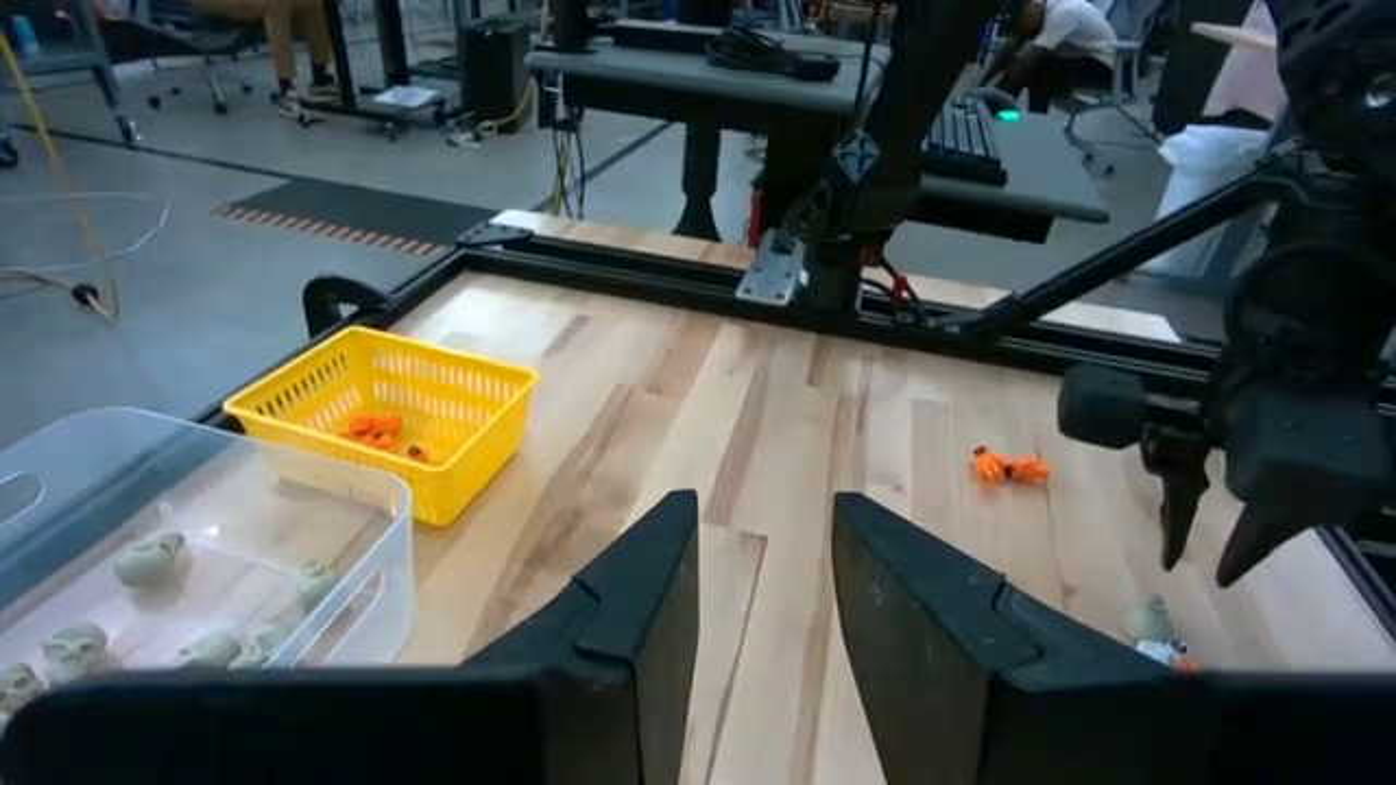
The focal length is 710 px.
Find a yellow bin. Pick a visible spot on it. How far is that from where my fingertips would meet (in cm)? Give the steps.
Where the fingertips would meet: at (769, 522), depth: about 11.0 cm
Yellow bin: at (459, 393), depth: about 48.4 cm
Ahead = object depth - fingertip depth = 48.4 - 11.0 = 37.4 cm
Right of the fingertips: about -17.8 cm
Down from the fingertips: about -2.3 cm
Distance = sqrt(ahead^2 + right^2 + down^2) = sqrt(37.4^2 + (-17.8)^2 + (-2.3)^2) = 41.5 cm
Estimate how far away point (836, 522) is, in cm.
10.1
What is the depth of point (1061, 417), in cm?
37.7
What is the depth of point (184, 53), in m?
4.661
